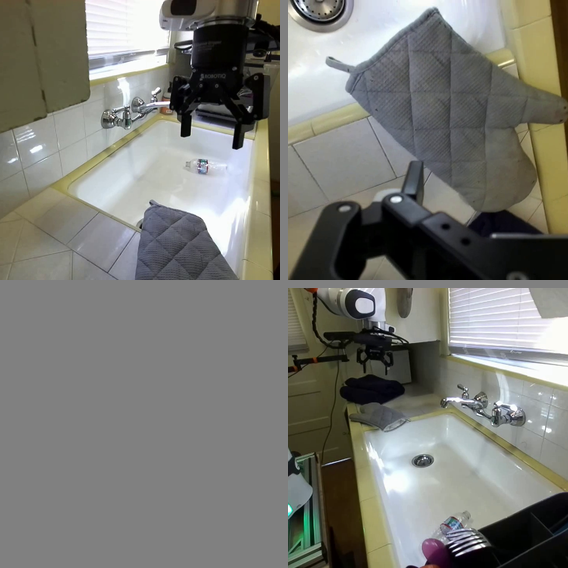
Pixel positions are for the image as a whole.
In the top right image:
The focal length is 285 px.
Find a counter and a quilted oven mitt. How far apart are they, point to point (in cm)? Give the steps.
Counter: at (345, 160), depth ≈ 40.8 cm
Quilted oven mitt: at (448, 114), depth ≈ 36.1 cm
Gap in the image plane ≈ 15.9 cm
Depth gap = 40.8 − 36.1 = 4.7 cm
Total distance = √(gap in the image plane² + depth gap²) = √(15.9² + 4.7²) = 16.6 cm
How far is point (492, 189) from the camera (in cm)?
42.0
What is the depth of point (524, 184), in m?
0.429
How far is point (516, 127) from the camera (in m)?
0.389
